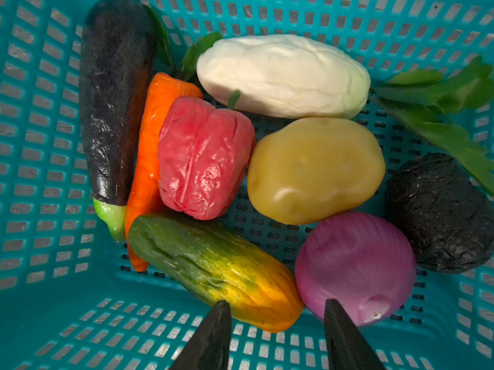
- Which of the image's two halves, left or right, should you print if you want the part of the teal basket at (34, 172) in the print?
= left
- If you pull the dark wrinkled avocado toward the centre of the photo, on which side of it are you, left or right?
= left
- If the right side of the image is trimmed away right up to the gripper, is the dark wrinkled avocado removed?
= yes
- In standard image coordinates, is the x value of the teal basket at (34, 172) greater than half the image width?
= no
